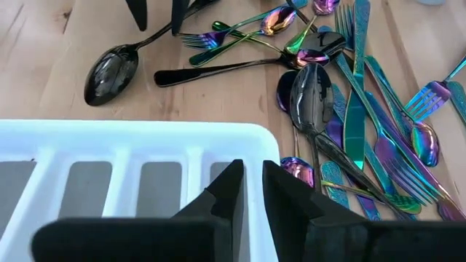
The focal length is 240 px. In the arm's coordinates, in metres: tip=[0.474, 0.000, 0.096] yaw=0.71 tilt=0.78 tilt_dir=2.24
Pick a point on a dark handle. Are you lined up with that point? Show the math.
Dark handle: pixel (167, 77)
Spot straight below the gripper: (239, 198)
Error right in the image ≈ -0.073 m
Error up in the image ≈ 0.119 m
Image right, in the arm's axes = (cos(yaw), sin(yaw)) = (cos(0.71), sin(0.71)) = (0.758, 0.652)
Image up, in the arm's axes = (-sin(yaw), cos(yaw)) = (-0.652, 0.758)
Move = error right · image right + error up · image up = -0.073 · (0.758, 0.652) + 0.119 · (-0.652, 0.758) = (-0.133, 0.043) m
Goal = tip + move = (0.474, 0.000) + (-0.133, 0.043) = (0.341, 0.043) m
Distance to move = √((-0.133)² + 0.043²) = 0.140 m
Lined up (within 0.02 m)? 0.140 ≥ 0.02, so no
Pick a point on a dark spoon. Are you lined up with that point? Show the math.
Dark spoon: pixel (112, 71)
Spot straight below the gripper: (239, 198)
Error right in the image ≈ -0.120 m
Error up in the image ≈ 0.111 m
Image right, in the arm's axes = (cos(yaw), sin(yaw)) = (cos(0.71), sin(0.71)) = (0.758, 0.652)
Image up, in the arm's axes = (-sin(yaw), cos(yaw)) = (-0.652, 0.758)
Move = error right · image right + error up · image up = -0.120 · (0.758, 0.652) + 0.111 · (-0.652, 0.758) = (-0.163, 0.006) m
Goal = tip + move = (0.474, 0.000) + (-0.163, 0.006) = (0.311, 0.006) m
Distance to move = √((-0.163)² + 0.006²) = 0.163 m
Lined up (within 0.02 m)? 0.163 ≥ 0.02, so no
